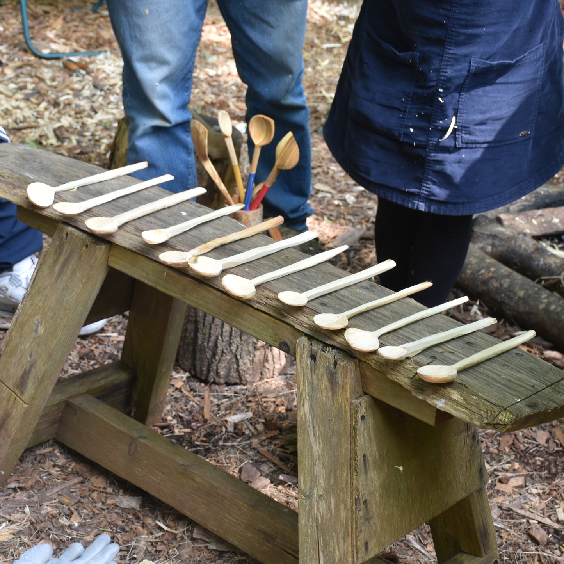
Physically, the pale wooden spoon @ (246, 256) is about 22 cm in length.
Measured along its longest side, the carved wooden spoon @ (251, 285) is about 21 cm.
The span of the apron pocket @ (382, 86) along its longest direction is 22 cm.
